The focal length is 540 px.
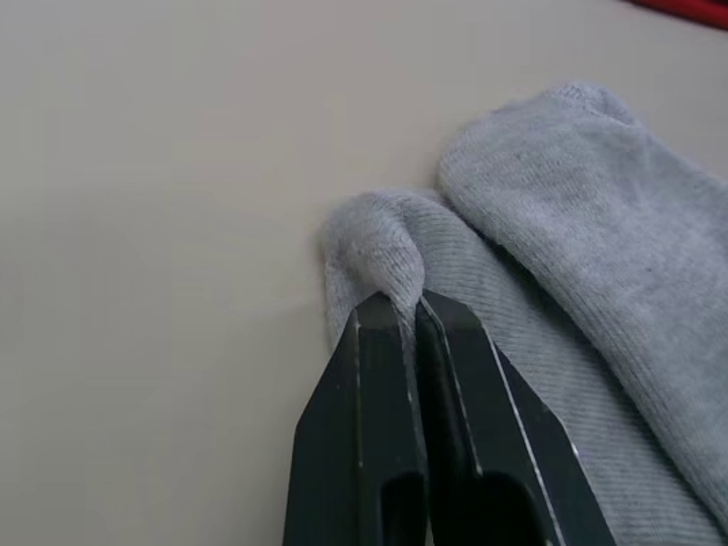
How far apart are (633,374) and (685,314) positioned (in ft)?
0.083

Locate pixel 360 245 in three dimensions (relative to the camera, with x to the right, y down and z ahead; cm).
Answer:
(-0.1, -0.5, 9.8)

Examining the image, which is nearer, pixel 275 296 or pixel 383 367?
pixel 383 367

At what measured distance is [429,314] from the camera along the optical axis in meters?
0.080

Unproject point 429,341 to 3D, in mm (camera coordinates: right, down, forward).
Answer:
(9, 10, 76)

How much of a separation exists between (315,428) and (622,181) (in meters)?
0.108

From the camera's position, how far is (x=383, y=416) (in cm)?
6.2

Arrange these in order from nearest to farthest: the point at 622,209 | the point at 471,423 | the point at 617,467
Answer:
the point at 471,423, the point at 617,467, the point at 622,209

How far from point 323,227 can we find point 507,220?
0.129 feet

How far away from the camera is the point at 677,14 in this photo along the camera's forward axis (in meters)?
0.262

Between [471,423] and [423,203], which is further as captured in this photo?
[423,203]

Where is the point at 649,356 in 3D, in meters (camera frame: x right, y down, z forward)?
(0.054, 0.016, 0.103)

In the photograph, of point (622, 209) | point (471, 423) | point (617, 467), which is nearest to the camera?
point (471, 423)

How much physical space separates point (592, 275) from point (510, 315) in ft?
0.064

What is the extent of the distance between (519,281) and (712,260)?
55 mm

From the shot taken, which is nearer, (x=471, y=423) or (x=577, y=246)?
(x=471, y=423)

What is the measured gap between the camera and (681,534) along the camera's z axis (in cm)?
9.1

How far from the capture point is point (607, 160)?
133 mm

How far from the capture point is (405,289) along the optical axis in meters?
0.088

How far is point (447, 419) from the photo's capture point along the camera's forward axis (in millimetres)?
66

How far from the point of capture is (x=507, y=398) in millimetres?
67

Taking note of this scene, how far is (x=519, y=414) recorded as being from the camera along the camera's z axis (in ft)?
0.215
